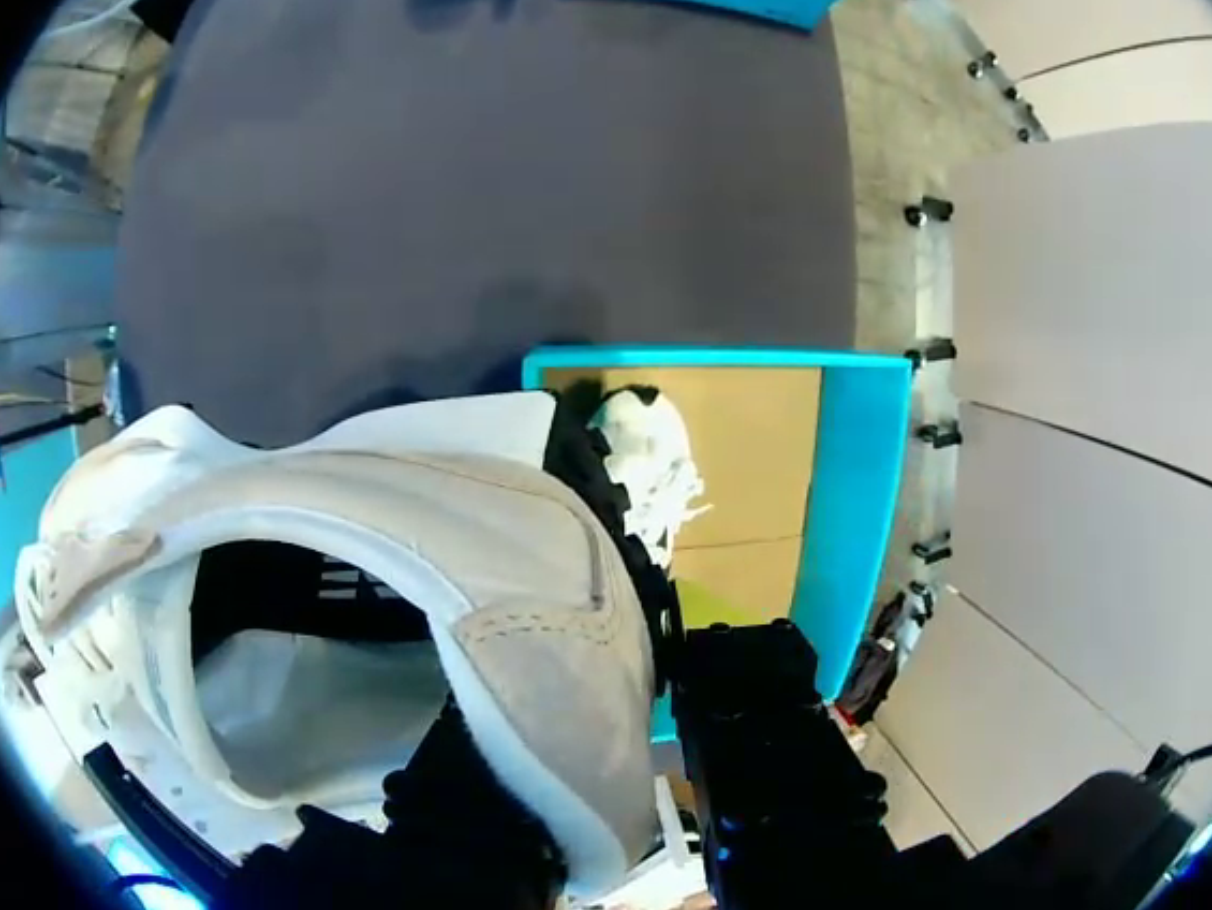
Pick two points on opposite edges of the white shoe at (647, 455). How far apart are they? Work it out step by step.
Real size ≈ 12.7 cm
Edges: (626, 391), (675, 537)
Size in pixels = √((675 - 626)² + (537 - 391)²) = 154 px
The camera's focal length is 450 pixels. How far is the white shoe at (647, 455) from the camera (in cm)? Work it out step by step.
Distance = focal length × real size / size in pixels = 450 × 12.7 / 154 = 37.1 cm
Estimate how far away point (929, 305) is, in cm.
133.5
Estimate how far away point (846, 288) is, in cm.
44.8
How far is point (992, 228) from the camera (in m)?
0.997
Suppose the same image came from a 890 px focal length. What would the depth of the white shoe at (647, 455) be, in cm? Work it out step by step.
Distance = focal length × real size / size in pixels = 890 × 12.7 / 154 = 73.4 cm
